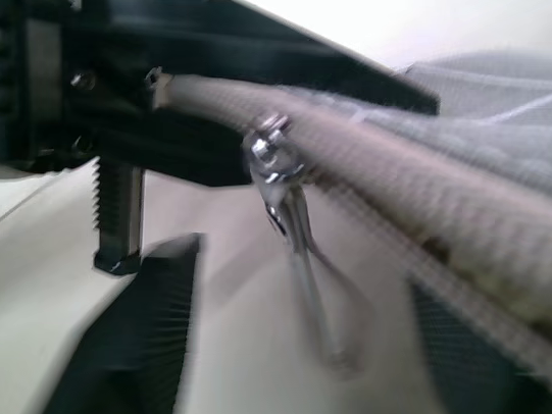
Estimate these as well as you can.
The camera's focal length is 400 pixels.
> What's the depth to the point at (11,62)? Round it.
~8 centimeters
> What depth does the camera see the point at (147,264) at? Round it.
~8 centimeters
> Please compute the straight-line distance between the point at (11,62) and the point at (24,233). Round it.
~18 centimeters
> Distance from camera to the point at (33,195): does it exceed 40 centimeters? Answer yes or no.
no
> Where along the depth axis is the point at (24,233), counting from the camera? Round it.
~23 centimeters
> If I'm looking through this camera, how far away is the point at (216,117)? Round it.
~7 centimeters
